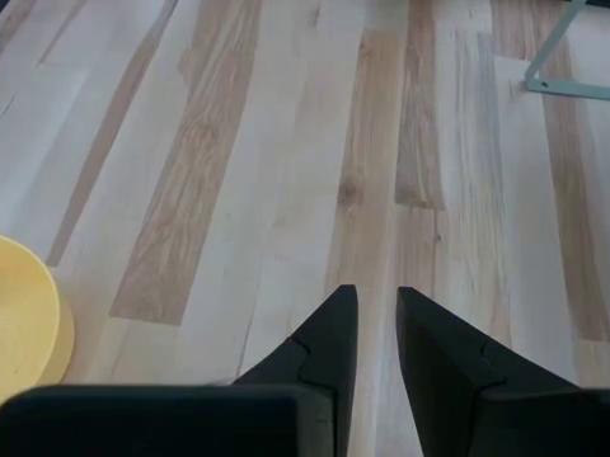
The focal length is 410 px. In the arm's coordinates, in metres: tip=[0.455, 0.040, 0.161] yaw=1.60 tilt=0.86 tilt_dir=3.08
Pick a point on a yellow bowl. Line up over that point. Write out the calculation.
Yellow bowl: at (0, 317)
Spot straight below the gripper: (331, 388)
Error right in the image ~ -0.209 m
Error up in the image ~ 0.037 m
Image right, in the arm's axes = (cos(yaw), sin(yaw)) = (cos(1.60), sin(1.60)) = (-0.029, 1.000)
Image up, in the arm's axes = (-sin(yaw), cos(yaw)) = (-1.000, -0.029)
Move = error right * image right + error up * image up = -0.209 * (-0.029, 1.000) + 0.037 * (-1.000, -0.029) = (-0.031, -0.210) m
New position = tip + move = (0.455, 0.040) + (-0.031, -0.210) = (0.424, -0.170) m
Length of the move = sqrt((-0.031)**2 + (-0.210)**2) = 0.212 m
Lined up before the move (within 0.02 m)? 0.212 >= 0.02, so no
